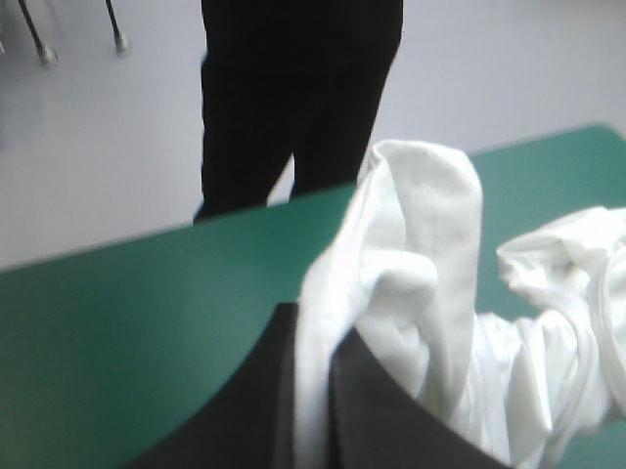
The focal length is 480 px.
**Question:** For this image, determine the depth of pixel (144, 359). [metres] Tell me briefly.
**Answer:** Somewhere near 0.59 m.

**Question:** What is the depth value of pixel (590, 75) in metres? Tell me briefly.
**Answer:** It's 2.46 m away.

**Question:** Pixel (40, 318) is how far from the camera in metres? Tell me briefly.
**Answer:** The depth is 0.62 m.

